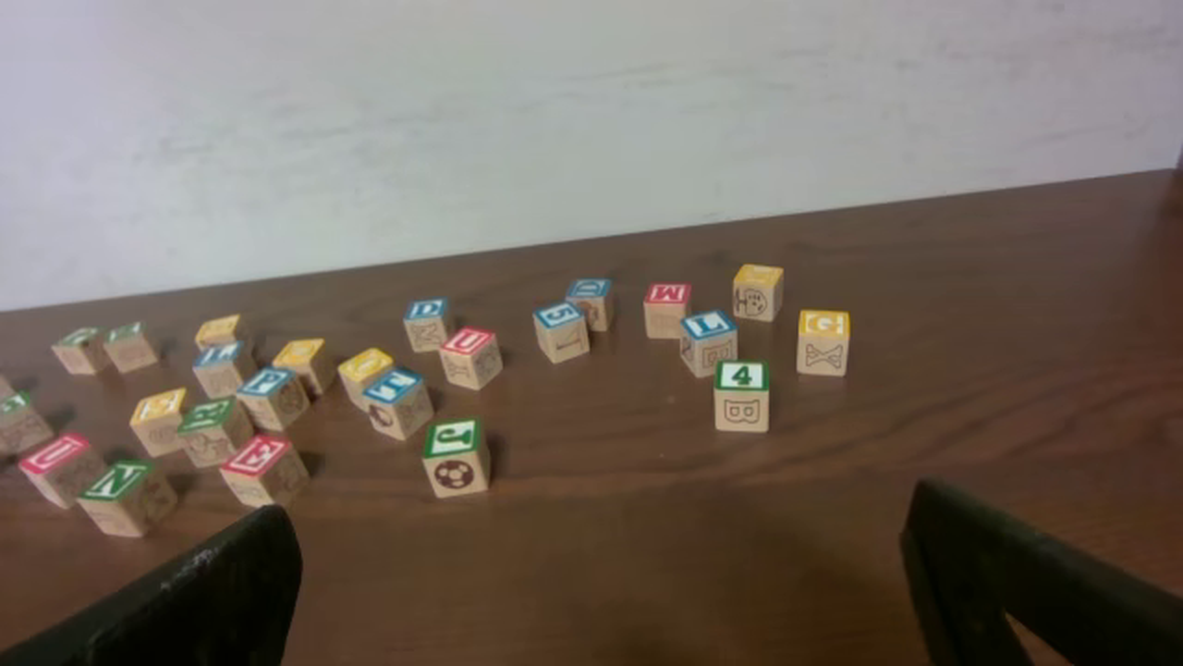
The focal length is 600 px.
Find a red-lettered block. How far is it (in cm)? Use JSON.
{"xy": [470, 352], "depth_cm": 40.7}
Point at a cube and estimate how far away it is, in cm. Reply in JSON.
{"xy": [265, 472], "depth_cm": 33.1}
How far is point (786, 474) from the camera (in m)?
0.318
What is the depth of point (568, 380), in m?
0.416
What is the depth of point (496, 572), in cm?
29.0
